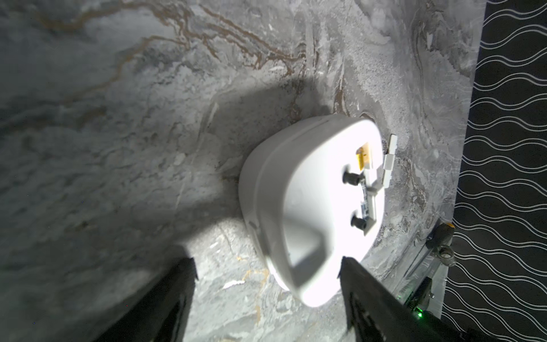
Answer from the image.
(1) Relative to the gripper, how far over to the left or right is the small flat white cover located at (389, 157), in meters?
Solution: Right 0.134 m.
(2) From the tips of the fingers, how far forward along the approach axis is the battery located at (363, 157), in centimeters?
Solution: 3.5 cm.
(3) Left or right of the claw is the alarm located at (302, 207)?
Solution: Right.
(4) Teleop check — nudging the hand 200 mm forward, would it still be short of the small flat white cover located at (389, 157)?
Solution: Nope.
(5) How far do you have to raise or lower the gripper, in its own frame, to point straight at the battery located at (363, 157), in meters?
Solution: Up 0.042 m.
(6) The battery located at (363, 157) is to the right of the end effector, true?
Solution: Yep.
